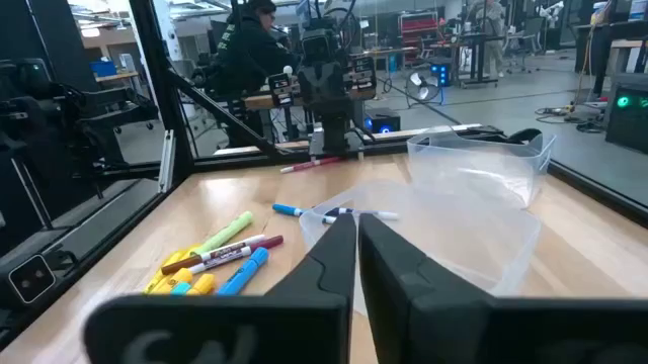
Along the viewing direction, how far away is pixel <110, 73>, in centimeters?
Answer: 358 centimeters
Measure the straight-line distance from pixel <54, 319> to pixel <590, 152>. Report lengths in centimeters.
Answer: 362 centimeters
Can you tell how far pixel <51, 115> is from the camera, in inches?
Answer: 27 inches
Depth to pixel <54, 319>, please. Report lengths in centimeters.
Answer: 36 centimeters
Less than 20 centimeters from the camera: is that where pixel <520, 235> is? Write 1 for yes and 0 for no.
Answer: 0
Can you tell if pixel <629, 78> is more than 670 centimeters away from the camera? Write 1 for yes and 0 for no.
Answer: 0
